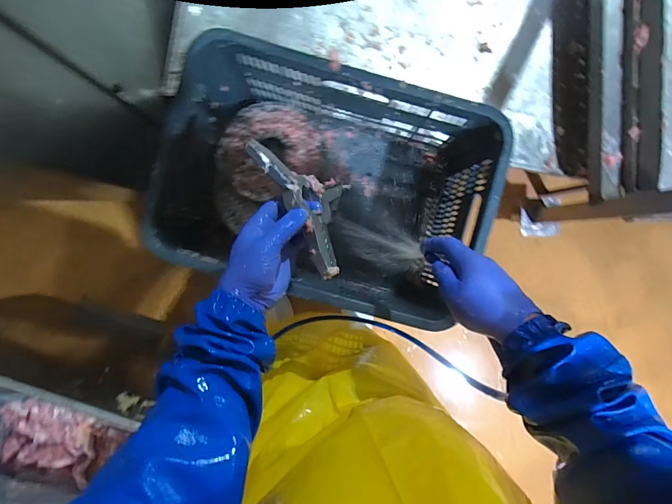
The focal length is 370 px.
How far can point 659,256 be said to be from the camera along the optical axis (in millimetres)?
1377

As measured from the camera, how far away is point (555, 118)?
3.353 ft

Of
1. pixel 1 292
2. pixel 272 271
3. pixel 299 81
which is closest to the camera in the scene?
pixel 272 271

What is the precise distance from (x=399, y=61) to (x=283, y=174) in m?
0.774

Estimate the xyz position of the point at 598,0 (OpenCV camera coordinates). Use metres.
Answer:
(0.630, -0.603, 0.894)

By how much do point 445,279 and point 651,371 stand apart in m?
1.521

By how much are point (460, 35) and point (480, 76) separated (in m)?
0.127

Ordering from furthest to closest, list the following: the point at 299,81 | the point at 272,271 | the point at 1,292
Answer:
the point at 1,292 → the point at 299,81 → the point at 272,271

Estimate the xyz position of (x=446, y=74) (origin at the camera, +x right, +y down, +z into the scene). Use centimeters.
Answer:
(30.3, -48.5, 102.0)

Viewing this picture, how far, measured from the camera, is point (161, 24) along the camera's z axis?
36.67 inches

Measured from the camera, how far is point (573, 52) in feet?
3.365

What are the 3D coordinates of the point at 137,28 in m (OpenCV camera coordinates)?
(-0.460, -0.519, 0.864)

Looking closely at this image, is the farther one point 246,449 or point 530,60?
point 530,60

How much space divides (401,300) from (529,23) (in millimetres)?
845

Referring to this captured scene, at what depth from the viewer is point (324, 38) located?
39.69 inches

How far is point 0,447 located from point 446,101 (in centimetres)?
142.8

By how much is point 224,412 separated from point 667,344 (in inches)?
67.93

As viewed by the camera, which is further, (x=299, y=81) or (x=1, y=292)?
(x=1, y=292)

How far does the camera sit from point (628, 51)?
864 millimetres

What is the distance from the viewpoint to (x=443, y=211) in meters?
0.782

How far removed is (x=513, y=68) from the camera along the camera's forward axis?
100.6cm

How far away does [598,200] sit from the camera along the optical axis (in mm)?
919
